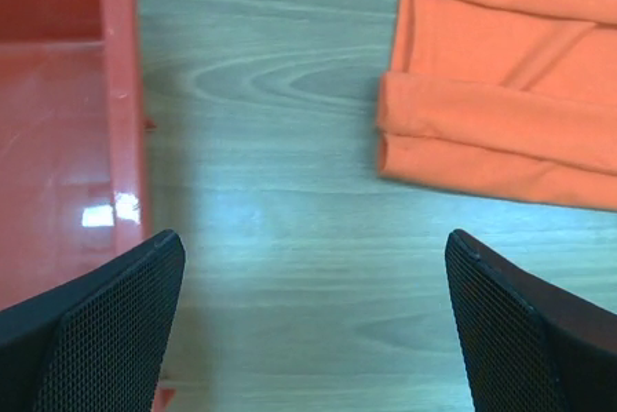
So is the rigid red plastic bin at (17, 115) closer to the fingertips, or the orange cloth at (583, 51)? rigid red plastic bin
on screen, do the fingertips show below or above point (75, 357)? above
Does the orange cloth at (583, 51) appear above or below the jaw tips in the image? above
